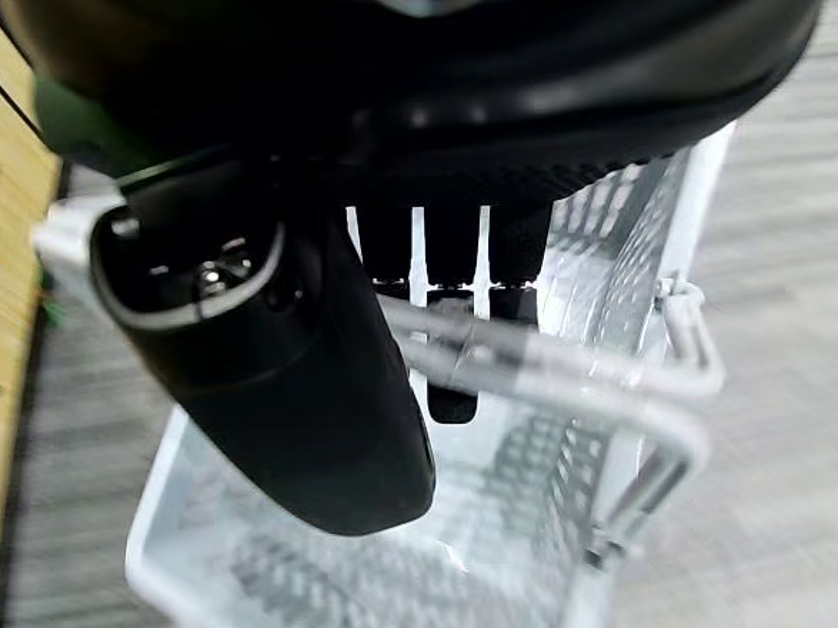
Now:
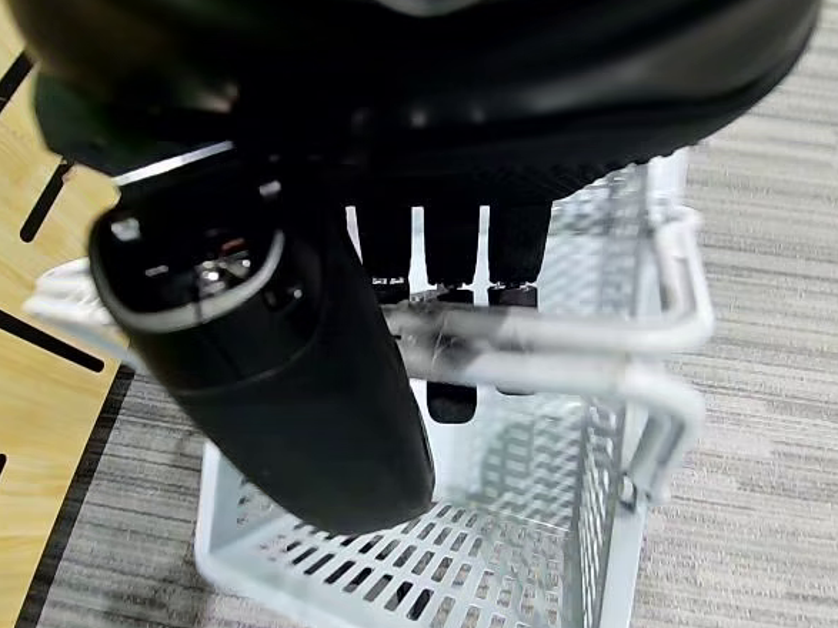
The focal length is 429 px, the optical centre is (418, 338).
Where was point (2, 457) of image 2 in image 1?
out of view
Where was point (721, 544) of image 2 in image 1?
hidden
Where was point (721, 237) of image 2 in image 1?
hidden
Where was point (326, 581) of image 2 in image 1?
hidden
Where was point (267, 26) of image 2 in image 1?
on the gripper
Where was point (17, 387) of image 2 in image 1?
out of view
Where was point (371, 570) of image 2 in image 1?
hidden
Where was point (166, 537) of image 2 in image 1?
[100, 547]
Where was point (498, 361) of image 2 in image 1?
moved
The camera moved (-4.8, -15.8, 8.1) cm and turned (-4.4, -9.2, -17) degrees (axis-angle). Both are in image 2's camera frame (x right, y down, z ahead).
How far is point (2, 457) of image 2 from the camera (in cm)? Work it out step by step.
Match in image 1: out of view, so can't triangulate
Estimated depth ~ 43.1 cm
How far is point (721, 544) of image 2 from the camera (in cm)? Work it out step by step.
Match in image 1: hidden, so can't triangulate
Estimated depth ~ 53.9 cm
